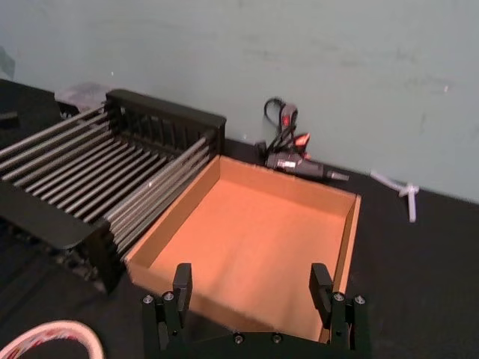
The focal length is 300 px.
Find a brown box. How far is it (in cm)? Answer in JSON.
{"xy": [250, 226], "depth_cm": 37.3}
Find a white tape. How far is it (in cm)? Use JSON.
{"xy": [62, 329], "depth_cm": 25.7}
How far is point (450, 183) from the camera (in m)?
0.42
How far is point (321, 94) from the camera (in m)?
0.43
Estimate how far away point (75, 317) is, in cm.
27.5
